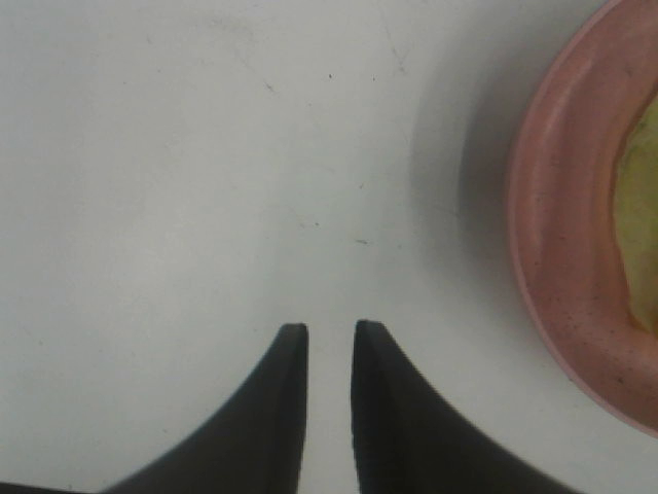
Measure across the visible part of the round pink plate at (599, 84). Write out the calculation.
Actual span ~ 16.3 cm
Edge pixels: (582, 28), (582, 387)
Span in the image = 387 - 28 = 359 px
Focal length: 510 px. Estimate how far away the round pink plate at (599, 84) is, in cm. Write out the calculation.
Depth = focal length * actual span / span in the image = 510 * 16.3 / 359 = 23.2 cm
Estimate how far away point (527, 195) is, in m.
0.244
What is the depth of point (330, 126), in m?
0.238
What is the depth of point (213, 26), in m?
0.231
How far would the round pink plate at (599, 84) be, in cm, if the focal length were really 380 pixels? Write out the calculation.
Depth = focal length * actual span / span in the image = 380 * 16.3 / 359 = 17.3 cm
